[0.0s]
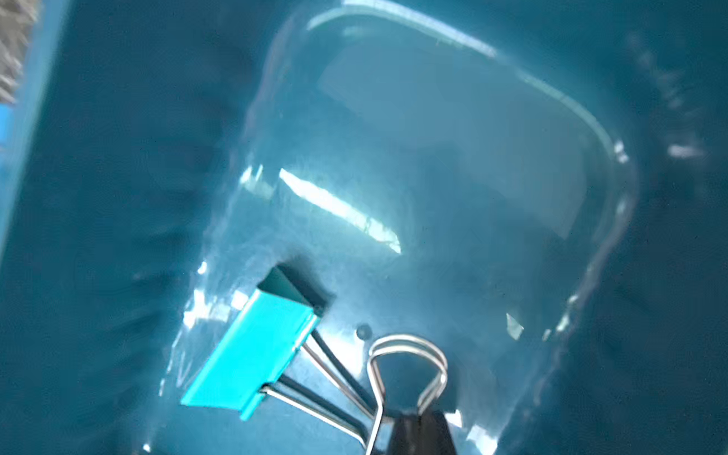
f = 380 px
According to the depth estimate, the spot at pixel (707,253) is 89 mm from the camera.
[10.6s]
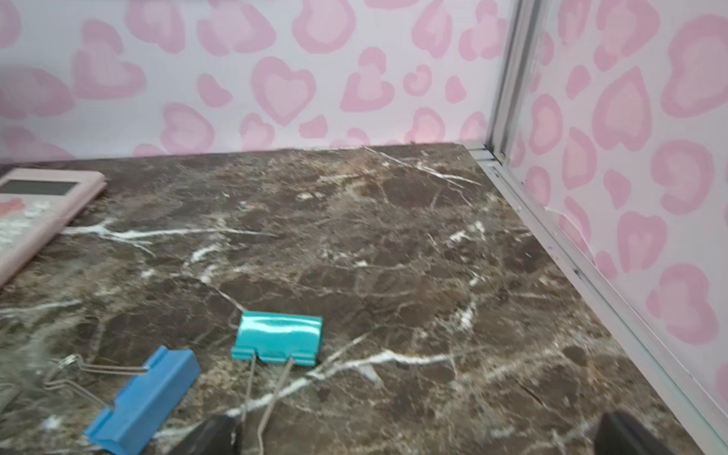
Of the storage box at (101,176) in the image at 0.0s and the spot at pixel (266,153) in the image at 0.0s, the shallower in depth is the storage box at (101,176) in the image at 0.0s.
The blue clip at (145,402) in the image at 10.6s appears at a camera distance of 211 mm.
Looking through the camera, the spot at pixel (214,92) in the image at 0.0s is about 121 mm away.
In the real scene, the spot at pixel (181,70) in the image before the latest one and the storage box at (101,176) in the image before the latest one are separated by 32 mm, point to point.
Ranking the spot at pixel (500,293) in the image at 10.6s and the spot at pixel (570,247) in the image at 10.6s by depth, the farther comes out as the spot at pixel (570,247) in the image at 10.6s.
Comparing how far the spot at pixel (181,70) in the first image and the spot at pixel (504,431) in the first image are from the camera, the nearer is the spot at pixel (181,70) in the first image.
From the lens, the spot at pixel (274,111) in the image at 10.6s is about 478 mm away.
